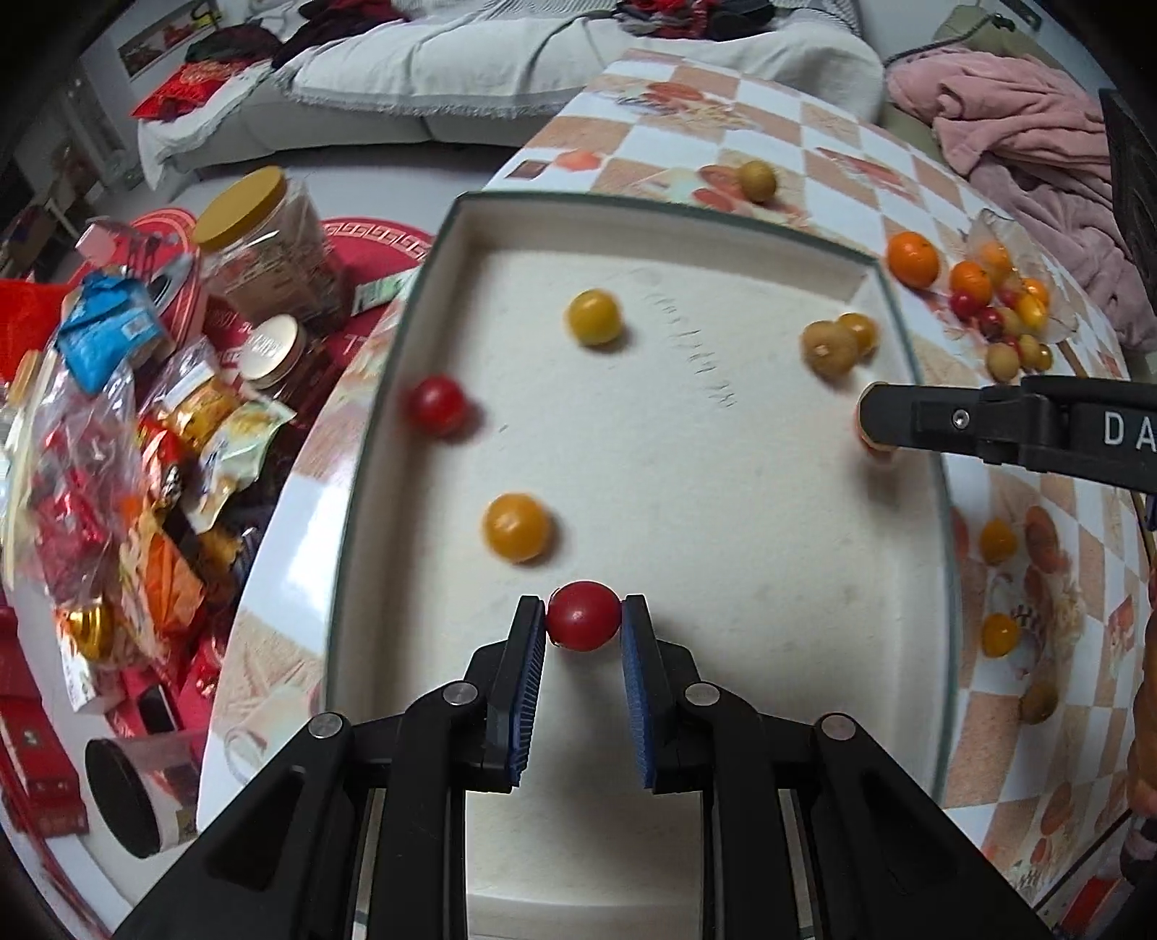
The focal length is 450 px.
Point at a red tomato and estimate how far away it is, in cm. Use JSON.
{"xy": [583, 626], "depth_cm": 11.3}
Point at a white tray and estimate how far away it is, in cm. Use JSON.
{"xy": [722, 521], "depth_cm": 15.6}
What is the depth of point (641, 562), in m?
0.151
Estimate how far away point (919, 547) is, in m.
0.140
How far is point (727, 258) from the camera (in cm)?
19.0
